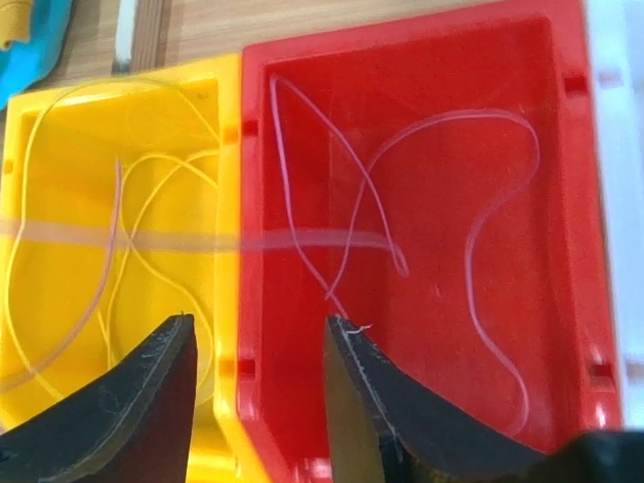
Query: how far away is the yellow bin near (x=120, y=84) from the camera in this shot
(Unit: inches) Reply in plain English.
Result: The distance from the camera to the yellow bin near (x=120, y=84) is 10.9 inches.
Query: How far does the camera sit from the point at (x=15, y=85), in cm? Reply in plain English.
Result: Relative to the camera, the point at (x=15, y=85) sits at a depth of 37.5 centimetres.
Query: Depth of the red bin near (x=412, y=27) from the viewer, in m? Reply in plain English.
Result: The depth of the red bin near (x=412, y=27) is 0.238 metres.
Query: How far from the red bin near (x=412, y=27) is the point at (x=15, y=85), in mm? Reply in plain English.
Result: A string stretched from the point at (x=15, y=85) to the red bin near (x=412, y=27) would measure 253 millimetres.
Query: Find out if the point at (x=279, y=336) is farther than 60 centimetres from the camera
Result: No.
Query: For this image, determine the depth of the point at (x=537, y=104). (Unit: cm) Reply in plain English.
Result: In this image, the depth of the point at (x=537, y=104) is roughly 29.1 centimetres.
